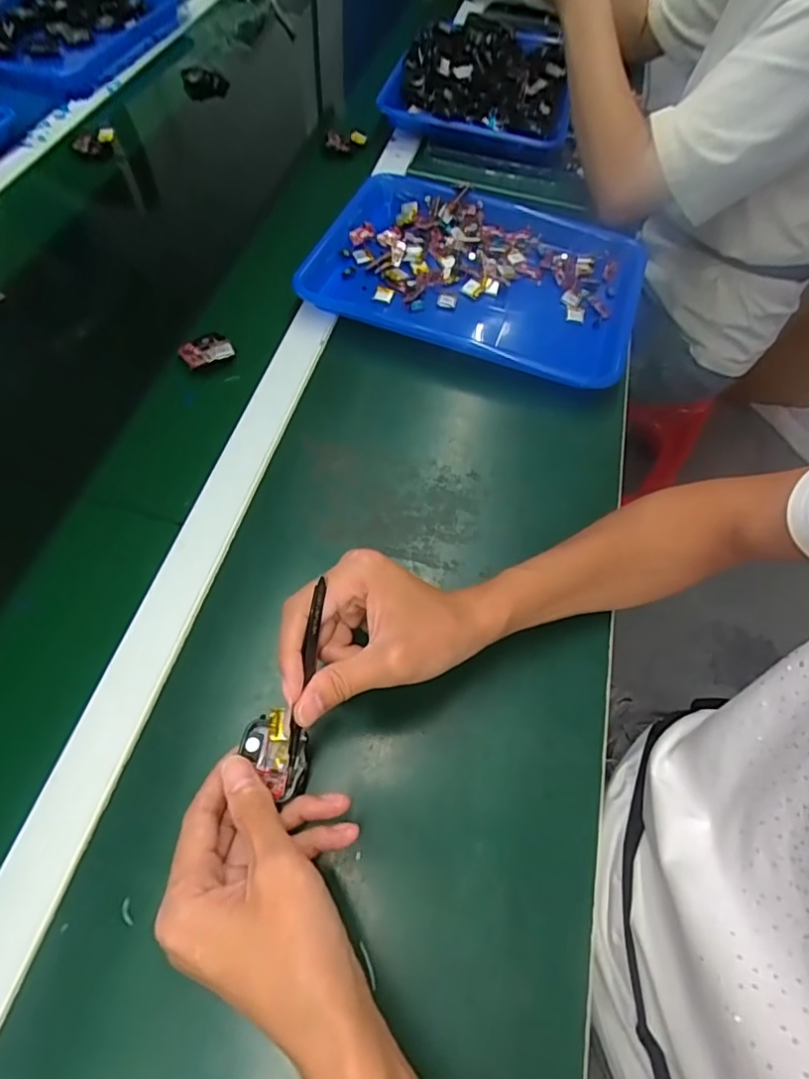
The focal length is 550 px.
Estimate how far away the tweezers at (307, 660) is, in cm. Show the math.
Edges: (321, 576), (291, 768)
Actual span across the view ~ 10.6 cm
Apparent span = sqrt((321 - 291)**2 + (768 - 576)**2) = 194 px
Distance = focal length * actual span / apparent span = 550 * 10.6 / 194 = 30.1 cm
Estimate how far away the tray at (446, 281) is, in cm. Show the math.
Edges: (323, 235), (633, 326)
Actual span across the view ~ 35.7 cm
Apparent span = sqrt((633 - 323)**2 + (326 - 235)**2) = 323 px
Distance = focal length * actual span / apparent span = 550 * 35.7 / 323 = 60.8 cm
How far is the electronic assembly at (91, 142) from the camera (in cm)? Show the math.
Edges: (71, 146), (116, 140)
Actual span across the view ~ 5.7 cm
Apparent span = sqrt((116 - 71)**2 + (146 - 140)**2) = 45 px
Distance = focal length * actual span / apparent span = 550 * 5.7 / 45 = 69.7 cm
